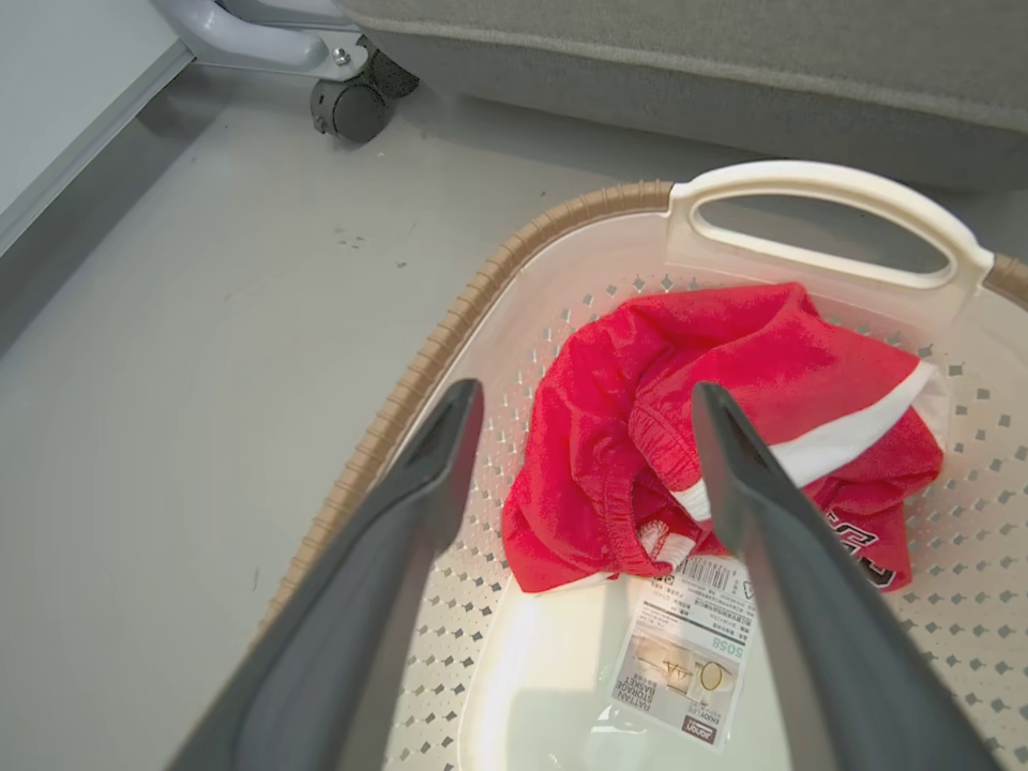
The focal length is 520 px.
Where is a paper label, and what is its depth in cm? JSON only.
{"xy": [685, 665], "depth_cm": 26.0}
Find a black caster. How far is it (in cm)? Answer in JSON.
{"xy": [352, 107], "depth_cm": 45.8}
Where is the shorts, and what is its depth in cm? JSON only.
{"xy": [746, 354], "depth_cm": 21.1}
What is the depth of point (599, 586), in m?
0.282
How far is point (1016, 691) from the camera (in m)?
0.168
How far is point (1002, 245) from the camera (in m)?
0.343
